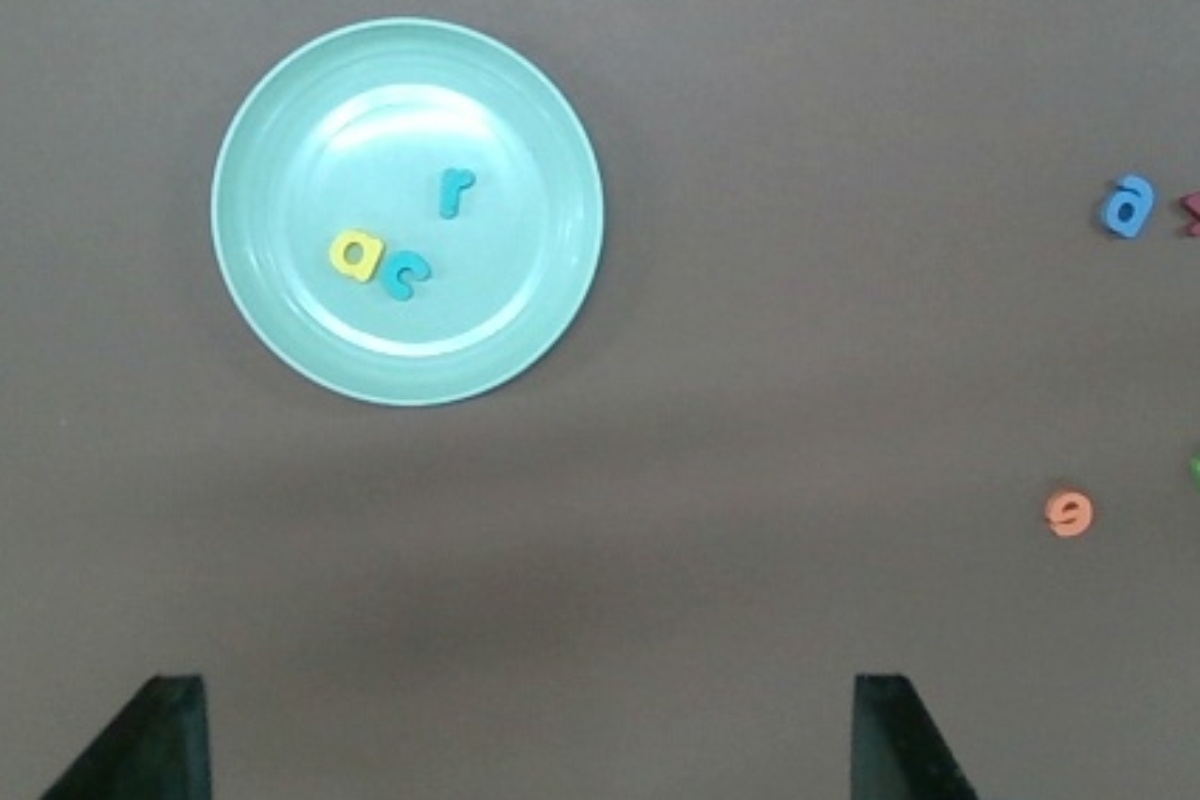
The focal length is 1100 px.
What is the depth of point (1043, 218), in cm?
62.2
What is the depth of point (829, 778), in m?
0.637
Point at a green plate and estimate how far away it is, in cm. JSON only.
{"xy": [359, 133], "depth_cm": 56.9}
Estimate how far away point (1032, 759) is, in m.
0.650
